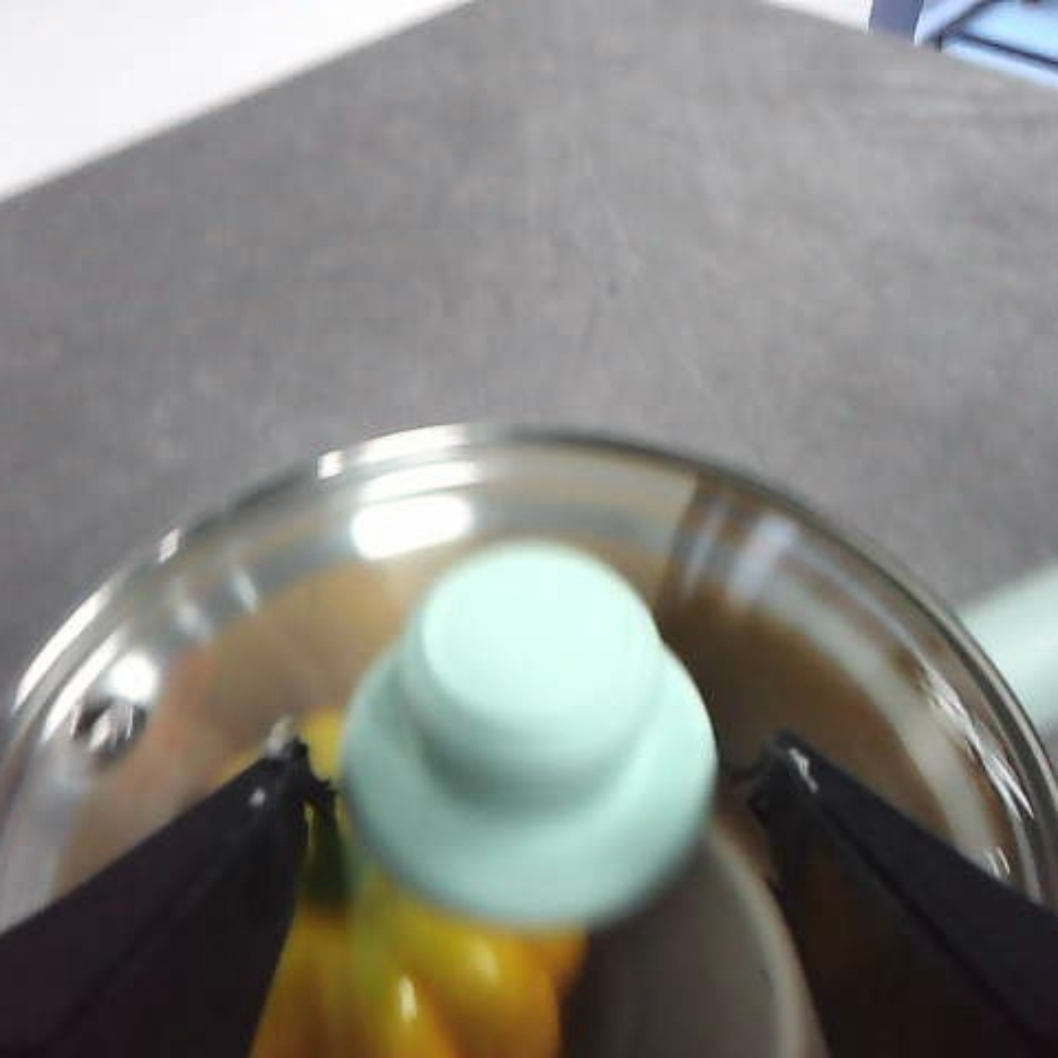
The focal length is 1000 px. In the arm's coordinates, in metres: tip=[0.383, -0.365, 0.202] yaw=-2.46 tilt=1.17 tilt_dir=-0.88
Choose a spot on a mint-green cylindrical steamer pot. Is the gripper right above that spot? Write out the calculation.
Mint-green cylindrical steamer pot: at (254, 616)
Going straight down, the gripper lands at: (546, 770)
Gap right in the picture ≈ -0.052 m
Gap up in the picture ≈ 0.050 m
Picture right, in the arm's axes = (cos(yaw), sin(yaw)) = (cos(-2.46), sin(-2.46)) = (-0.777, -0.630)
Picture up, in the arm's axes = (-sin(yaw), cos(yaw)) = (0.630, -0.777)
Move = gap right * picture right + gap up * picture up = -0.052 * (-0.777, -0.630) + 0.050 * (0.630, -0.777) = (0.072, -0.006) m
Target = tip + move = (0.383, -0.365) + (0.072, -0.006) = (0.455, -0.371) m
Distance to move = sqrt(0.072^2 + (-0.006)^2) = 0.072 m
Lined up (within 0.02 m)? 0.072 >= 0.02, so no
